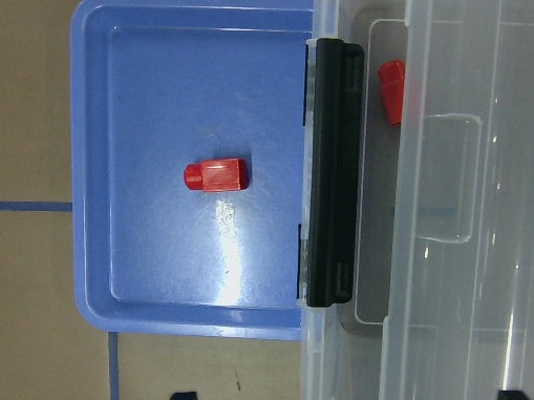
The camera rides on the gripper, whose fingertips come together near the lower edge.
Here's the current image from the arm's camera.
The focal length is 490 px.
Operator: how about the blue tray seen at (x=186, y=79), up or down from the tool axis in the gripper cam?
Robot: up
Operator: How far should the end effector advance along its axis to be level with the blue tray? [inches]
Robot: 14 inches
Operator: Side offset from my fingertips to the blue tray? [inches]
Robot: left 6 inches
